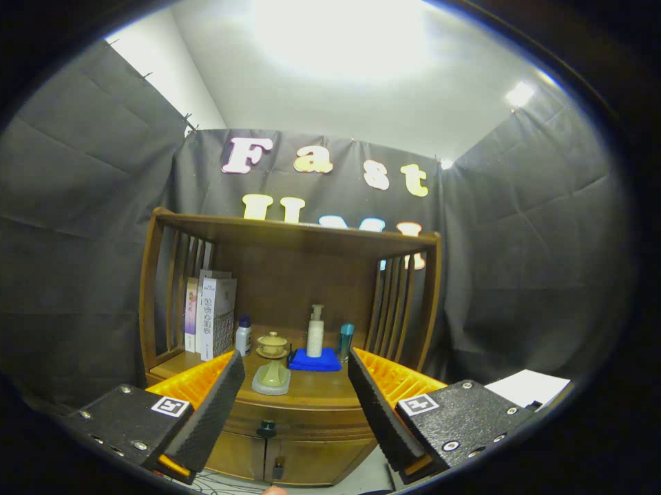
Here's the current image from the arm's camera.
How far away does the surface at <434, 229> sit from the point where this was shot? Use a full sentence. From the lens, the surface at <434, 229> is about 52.6in away.
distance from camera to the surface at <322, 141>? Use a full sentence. The distance from the camera to the surface at <322, 141> is 54.7in.
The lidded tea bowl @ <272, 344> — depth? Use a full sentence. The depth of the lidded tea bowl @ <272, 344> is 20.6in.
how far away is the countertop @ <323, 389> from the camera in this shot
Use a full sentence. The distance from the camera to the countertop @ <323, 389> is 15.6in.
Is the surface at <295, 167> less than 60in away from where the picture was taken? Yes
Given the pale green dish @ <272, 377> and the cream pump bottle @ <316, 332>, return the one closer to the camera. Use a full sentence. In the comparison between the pale green dish @ <272, 377> and the cream pump bottle @ <316, 332>, the closer to the camera is the pale green dish.
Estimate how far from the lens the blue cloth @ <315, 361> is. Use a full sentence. The z-distance from the camera to the blue cloth @ <315, 361> is 20.6in.
